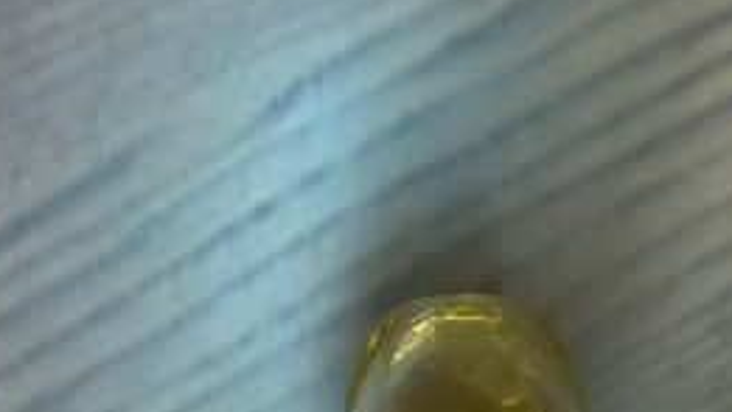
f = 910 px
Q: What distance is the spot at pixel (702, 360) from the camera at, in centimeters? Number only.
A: 21.1
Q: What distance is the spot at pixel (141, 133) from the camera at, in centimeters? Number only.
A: 21.9
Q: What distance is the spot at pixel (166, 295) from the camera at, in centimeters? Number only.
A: 21.8
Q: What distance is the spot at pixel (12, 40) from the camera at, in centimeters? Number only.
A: 22.0
